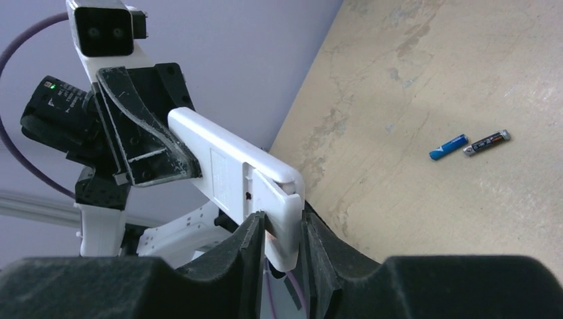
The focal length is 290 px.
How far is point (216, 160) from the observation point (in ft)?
0.578

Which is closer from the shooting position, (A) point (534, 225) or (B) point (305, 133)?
(A) point (534, 225)

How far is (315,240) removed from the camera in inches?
3.95

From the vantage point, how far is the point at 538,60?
0.923ft

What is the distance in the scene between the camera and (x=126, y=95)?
226 millimetres

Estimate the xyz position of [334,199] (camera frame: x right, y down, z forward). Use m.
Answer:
(0.078, 0.059, 0.473)

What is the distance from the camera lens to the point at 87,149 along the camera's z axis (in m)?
0.311

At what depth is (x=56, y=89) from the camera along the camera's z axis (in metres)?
0.277

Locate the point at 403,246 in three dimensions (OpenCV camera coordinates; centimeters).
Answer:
(13.9, 9.9, 34.2)

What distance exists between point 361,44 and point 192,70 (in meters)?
0.364

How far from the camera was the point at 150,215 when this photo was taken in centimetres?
73.0

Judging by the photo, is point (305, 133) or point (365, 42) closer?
point (365, 42)

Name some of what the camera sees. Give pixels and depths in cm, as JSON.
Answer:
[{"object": "small white plastic cover", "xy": [279, 199], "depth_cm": 14.0}]

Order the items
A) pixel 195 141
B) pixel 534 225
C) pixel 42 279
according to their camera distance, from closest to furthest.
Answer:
1. pixel 42 279
2. pixel 195 141
3. pixel 534 225

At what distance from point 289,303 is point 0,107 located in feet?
2.114

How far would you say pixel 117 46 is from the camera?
25.0 cm

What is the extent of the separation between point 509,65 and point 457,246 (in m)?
0.200

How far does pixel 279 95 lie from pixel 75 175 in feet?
1.629
